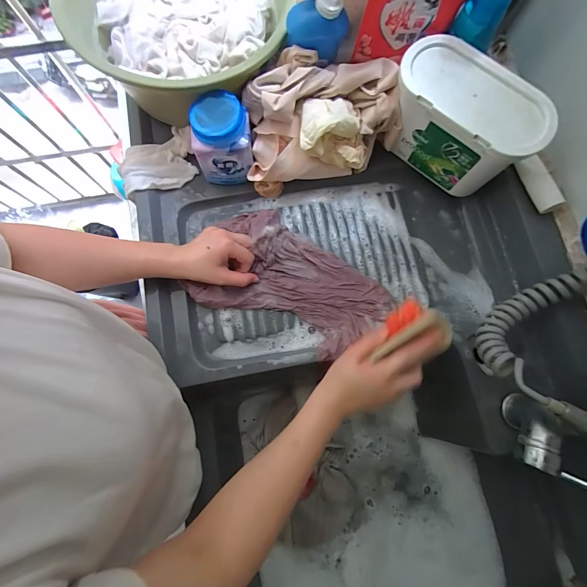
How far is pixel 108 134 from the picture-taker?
3.886 feet

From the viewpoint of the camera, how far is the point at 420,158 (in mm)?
516

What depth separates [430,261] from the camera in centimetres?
55.4

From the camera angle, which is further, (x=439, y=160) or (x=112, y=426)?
(x=439, y=160)

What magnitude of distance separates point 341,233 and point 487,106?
26.0cm

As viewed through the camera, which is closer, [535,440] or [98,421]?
[98,421]

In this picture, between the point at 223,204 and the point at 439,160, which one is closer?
the point at 439,160

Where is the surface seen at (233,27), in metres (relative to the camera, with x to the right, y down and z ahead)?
(-0.093, -0.415, 0.489)

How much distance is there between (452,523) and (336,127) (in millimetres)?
758

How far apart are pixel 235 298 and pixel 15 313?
28.1cm

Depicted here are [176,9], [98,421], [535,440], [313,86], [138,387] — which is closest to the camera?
[98,421]

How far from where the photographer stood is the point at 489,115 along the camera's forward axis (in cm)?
41.8

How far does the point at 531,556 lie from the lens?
0.564m

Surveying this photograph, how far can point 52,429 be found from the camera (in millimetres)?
210

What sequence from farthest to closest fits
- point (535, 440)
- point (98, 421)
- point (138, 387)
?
point (535, 440)
point (138, 387)
point (98, 421)

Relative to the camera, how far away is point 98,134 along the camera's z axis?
1.182 m

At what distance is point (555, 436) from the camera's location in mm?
397

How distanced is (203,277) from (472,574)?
0.743 metres

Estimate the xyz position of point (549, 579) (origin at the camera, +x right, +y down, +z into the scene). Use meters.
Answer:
(0.431, 0.483, 0.543)

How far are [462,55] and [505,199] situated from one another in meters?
0.221

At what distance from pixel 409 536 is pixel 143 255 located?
0.720 metres

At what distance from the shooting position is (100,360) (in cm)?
28.9

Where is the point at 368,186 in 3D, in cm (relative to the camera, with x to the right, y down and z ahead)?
(13.5, -19.4, 57.1)
